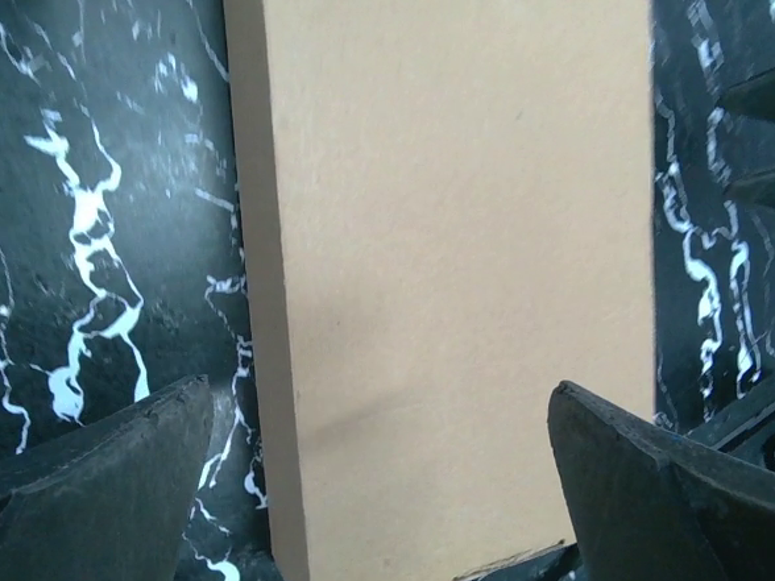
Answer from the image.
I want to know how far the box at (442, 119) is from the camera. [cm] Close to 21 cm.
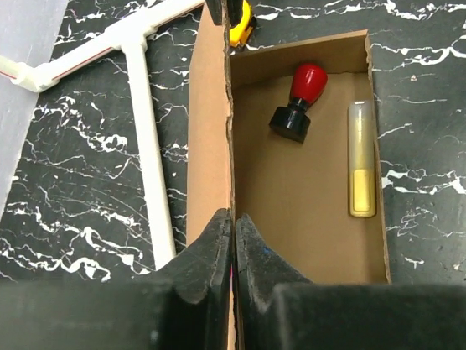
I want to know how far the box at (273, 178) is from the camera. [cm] Close to 40 cm.
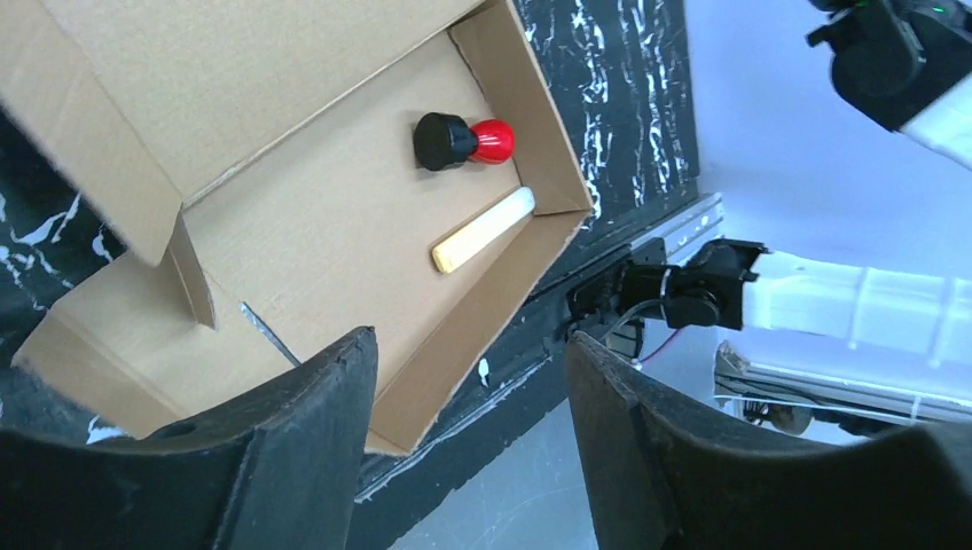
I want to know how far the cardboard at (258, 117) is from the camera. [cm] Close to 23 cm.
